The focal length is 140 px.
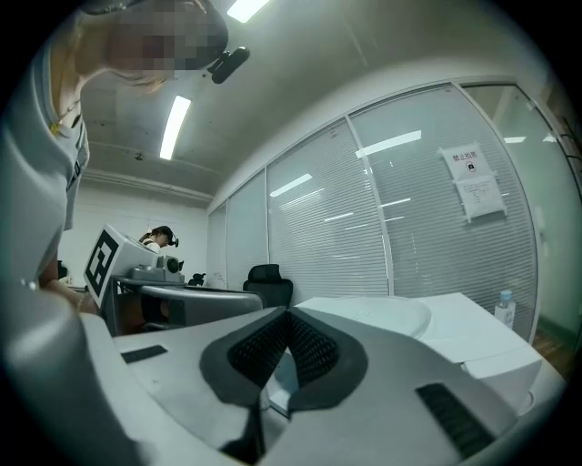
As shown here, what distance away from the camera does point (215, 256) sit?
2376mm

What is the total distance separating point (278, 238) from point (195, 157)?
8.976 ft

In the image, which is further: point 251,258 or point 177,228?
point 177,228

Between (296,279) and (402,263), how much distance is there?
31.48 inches

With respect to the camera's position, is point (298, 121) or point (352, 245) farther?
point (298, 121)

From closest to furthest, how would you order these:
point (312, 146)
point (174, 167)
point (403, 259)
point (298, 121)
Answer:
point (403, 259)
point (312, 146)
point (298, 121)
point (174, 167)

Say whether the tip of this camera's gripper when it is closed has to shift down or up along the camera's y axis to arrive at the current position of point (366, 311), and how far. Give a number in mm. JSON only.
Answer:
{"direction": "down", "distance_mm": 127}

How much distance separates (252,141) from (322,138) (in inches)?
54.91

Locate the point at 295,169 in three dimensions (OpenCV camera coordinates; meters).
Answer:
(0.040, -0.665, 1.292)

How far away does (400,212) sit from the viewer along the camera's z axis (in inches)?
27.52

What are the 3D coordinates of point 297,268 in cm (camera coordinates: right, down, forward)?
(5.8, 28.2, 115.4)

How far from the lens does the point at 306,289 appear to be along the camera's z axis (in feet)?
3.520

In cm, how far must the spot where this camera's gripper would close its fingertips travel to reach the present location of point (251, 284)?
123.6

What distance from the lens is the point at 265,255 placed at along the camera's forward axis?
1.437 meters

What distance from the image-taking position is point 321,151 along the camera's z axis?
3.648ft

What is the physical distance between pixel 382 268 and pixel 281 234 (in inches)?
35.29

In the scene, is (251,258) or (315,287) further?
(251,258)

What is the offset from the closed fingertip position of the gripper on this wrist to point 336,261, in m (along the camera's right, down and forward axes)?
(0.335, 0.130, 0.837)

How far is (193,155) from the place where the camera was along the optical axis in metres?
2.269

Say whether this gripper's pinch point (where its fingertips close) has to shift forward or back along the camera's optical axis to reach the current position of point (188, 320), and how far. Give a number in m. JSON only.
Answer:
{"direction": "back", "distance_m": 0.027}

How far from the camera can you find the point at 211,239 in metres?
2.584

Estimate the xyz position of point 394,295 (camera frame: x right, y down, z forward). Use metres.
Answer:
(0.613, 0.352, 0.665)

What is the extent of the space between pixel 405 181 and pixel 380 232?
14.40 inches

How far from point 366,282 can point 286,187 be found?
3.574 ft

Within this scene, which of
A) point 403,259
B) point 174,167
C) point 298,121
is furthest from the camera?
point 174,167

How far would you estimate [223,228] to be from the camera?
2.226m

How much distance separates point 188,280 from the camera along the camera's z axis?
2371 mm
